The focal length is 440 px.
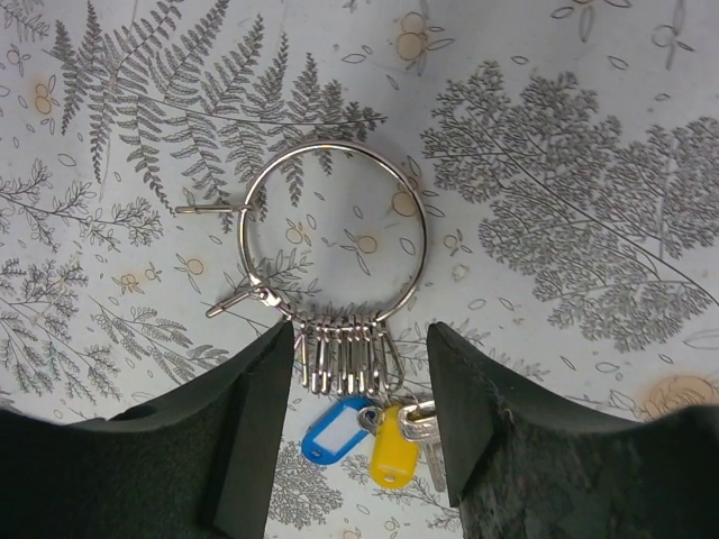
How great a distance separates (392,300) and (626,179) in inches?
4.04

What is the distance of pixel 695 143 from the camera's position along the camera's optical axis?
15.3 centimetres

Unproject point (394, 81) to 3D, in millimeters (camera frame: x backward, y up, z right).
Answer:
(-170, 75, 12)

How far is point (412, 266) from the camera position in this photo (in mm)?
190

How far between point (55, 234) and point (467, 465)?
0.785 feet

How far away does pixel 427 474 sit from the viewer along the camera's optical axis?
0.219m

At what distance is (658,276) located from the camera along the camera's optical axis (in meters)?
0.168

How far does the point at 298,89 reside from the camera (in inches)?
7.07

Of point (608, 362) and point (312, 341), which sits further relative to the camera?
point (312, 341)

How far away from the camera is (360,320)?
0.200 metres

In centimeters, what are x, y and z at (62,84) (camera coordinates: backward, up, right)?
(-20.4, 8.9, -14.1)

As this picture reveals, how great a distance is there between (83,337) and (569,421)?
0.860ft

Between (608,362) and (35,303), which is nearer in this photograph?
(608,362)

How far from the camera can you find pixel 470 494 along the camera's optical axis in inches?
3.61

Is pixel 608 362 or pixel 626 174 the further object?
pixel 608 362

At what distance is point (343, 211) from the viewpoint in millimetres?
190

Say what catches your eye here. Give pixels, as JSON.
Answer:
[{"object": "keyring", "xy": [422, 241]}]

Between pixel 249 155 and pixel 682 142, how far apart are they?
16.7cm
